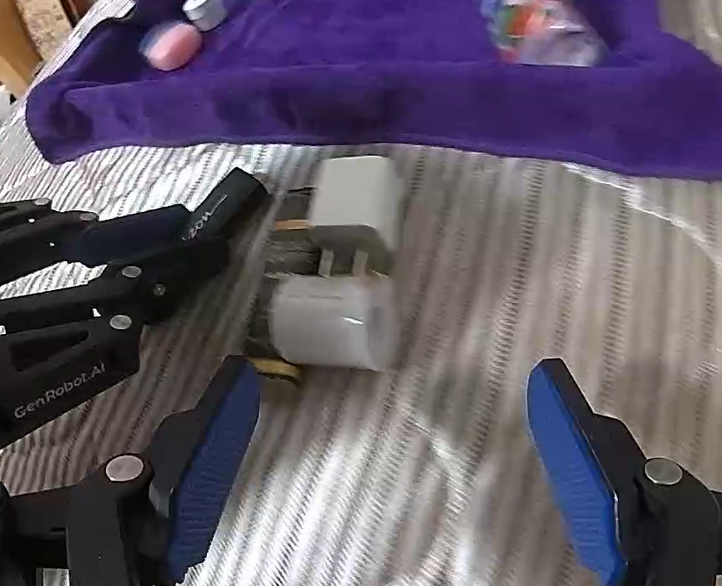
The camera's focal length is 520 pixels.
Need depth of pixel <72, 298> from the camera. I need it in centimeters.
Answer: That's 15.0 centimeters.
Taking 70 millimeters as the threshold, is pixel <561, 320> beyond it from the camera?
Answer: Yes
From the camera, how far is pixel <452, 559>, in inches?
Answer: Maybe 5.3 inches.
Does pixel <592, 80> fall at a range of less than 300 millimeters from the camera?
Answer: Yes
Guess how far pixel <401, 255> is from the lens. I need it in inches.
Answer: The depth is 7.3 inches.
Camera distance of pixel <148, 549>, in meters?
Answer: 0.067 meters.
